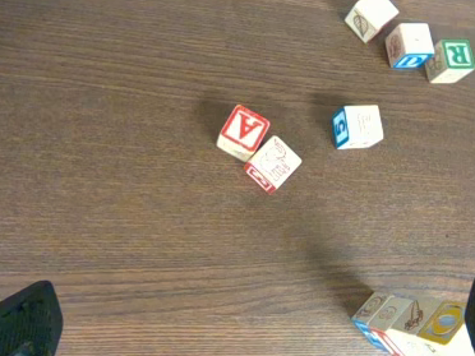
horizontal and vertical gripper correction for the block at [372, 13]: Right 9.6 centimeters, up 2.3 centimeters
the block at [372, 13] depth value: 37.6 centimeters
